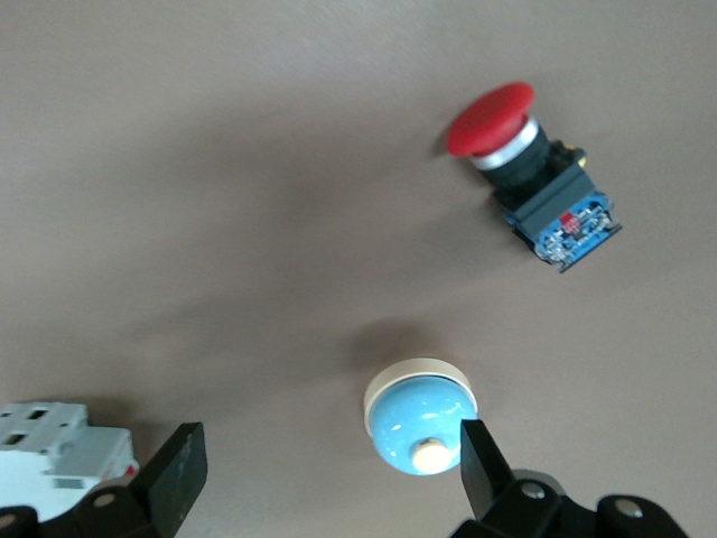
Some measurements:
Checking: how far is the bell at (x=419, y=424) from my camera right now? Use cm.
21.9

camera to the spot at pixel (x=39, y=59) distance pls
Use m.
0.173

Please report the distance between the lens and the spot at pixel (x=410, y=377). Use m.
0.234

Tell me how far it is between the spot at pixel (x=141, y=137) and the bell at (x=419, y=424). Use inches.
7.4

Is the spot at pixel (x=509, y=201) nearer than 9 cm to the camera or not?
no

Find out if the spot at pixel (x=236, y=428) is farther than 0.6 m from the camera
no

